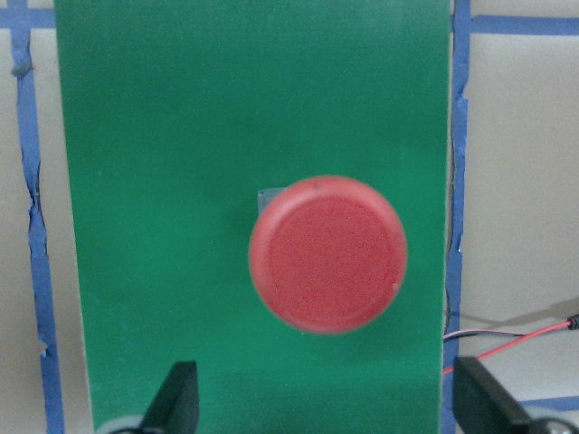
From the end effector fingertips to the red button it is 5 cm.
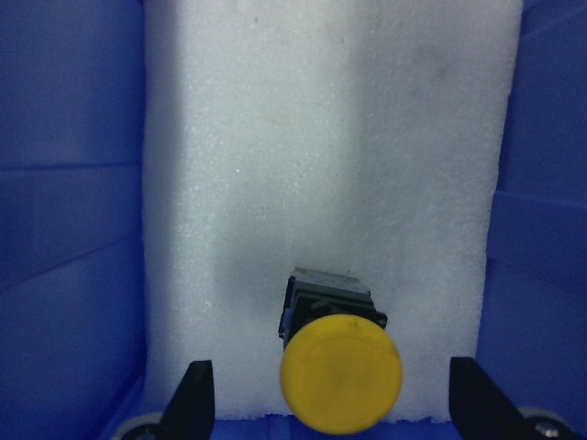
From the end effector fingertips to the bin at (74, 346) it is 9 cm.
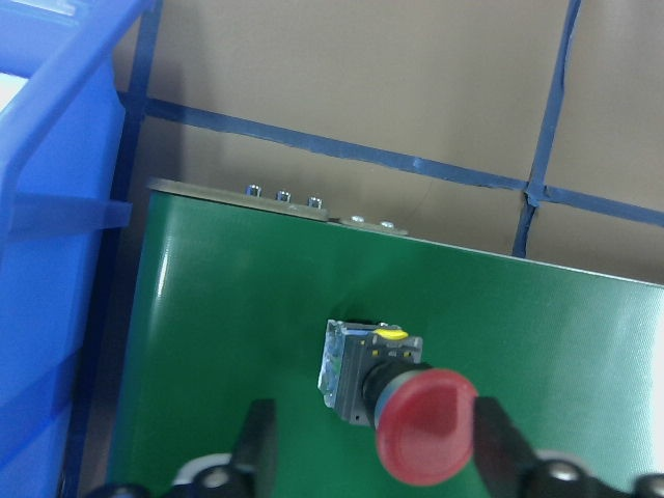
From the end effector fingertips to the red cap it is 2 cm.
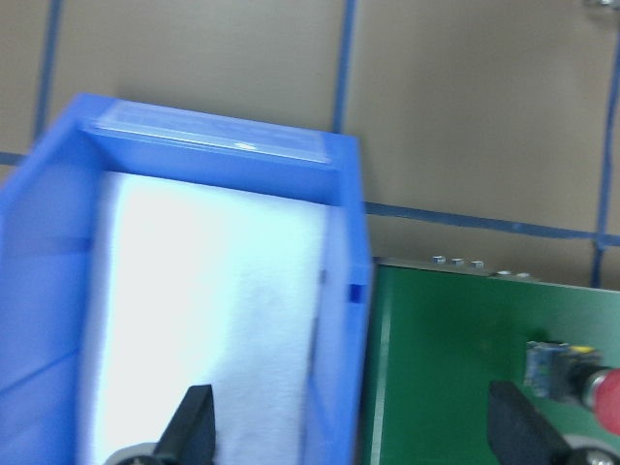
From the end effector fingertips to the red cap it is 18 cm.
